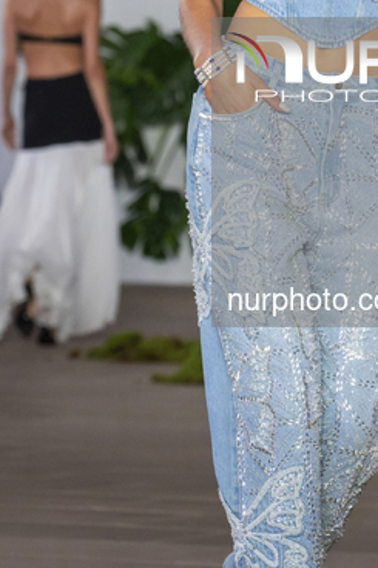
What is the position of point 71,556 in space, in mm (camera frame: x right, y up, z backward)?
(-220, -511, -6970)

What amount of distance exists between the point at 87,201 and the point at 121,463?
4.93m

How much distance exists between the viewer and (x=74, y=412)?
1071cm

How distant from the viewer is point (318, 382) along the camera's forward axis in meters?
4.66

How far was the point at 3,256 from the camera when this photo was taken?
1392 cm

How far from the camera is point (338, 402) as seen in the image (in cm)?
470

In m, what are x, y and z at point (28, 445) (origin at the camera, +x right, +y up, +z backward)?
(-0.41, -0.42, -9.56)

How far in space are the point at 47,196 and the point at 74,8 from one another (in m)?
0.73

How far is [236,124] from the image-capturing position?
179 inches

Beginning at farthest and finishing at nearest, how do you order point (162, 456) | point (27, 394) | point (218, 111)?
point (27, 394)
point (162, 456)
point (218, 111)

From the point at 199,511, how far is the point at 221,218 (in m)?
3.36

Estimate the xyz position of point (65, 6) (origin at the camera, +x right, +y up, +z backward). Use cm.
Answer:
(-46, 104, -1389)

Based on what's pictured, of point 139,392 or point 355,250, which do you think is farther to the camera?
point 139,392

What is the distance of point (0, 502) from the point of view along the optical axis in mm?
8029

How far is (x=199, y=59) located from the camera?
14.6ft

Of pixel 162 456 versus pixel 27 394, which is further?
pixel 27 394

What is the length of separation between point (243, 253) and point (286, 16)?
305 mm

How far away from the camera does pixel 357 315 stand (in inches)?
184

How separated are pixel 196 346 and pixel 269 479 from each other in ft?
28.5

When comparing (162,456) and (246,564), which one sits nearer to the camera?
(246,564)

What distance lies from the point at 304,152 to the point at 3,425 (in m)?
5.68

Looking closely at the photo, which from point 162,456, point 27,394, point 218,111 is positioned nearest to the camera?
point 218,111

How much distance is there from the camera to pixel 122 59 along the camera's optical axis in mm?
18212
